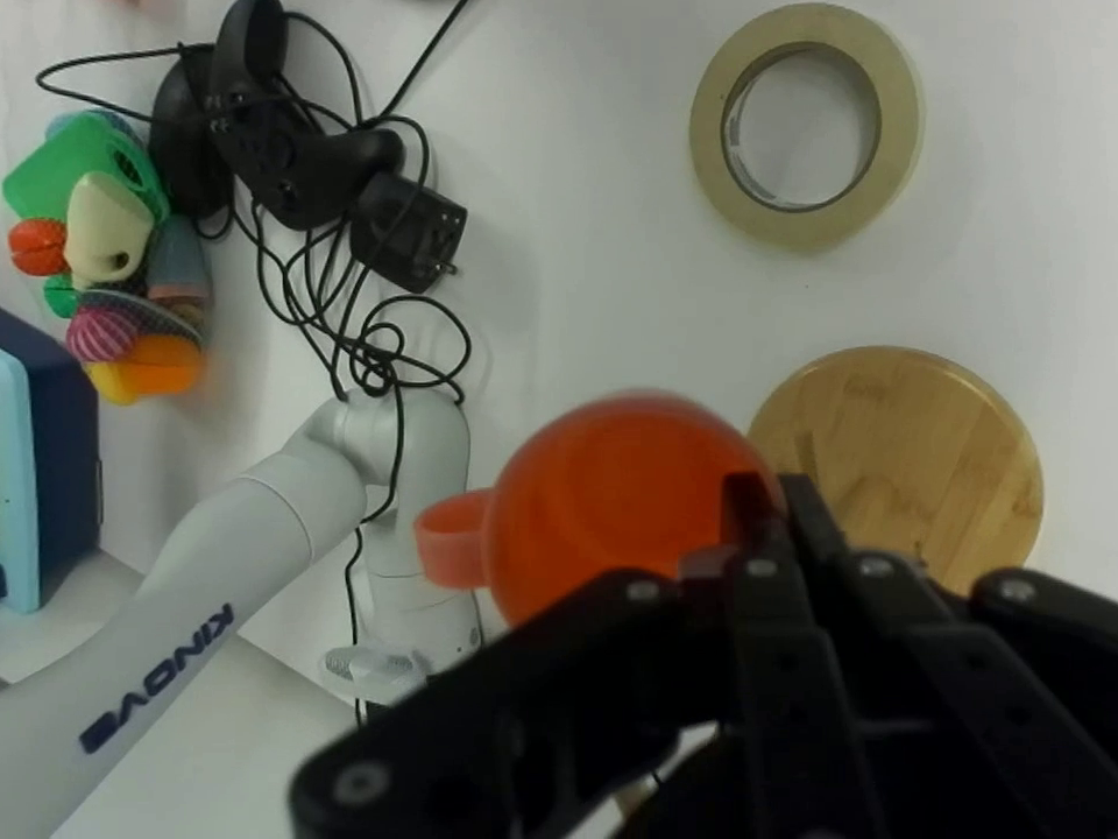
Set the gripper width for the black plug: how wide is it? 6.7 centimeters.
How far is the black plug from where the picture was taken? 51.8 centimeters.
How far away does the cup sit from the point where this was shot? 17.5 centimeters.
